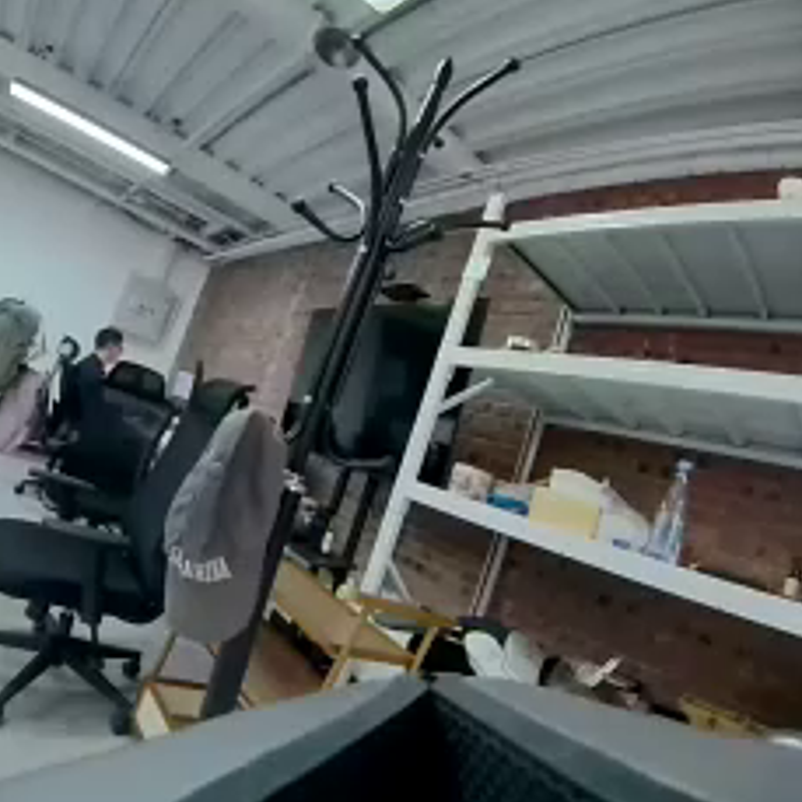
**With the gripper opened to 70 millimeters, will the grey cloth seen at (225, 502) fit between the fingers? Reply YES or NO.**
NO

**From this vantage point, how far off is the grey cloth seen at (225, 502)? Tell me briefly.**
Maybe 579 millimeters.

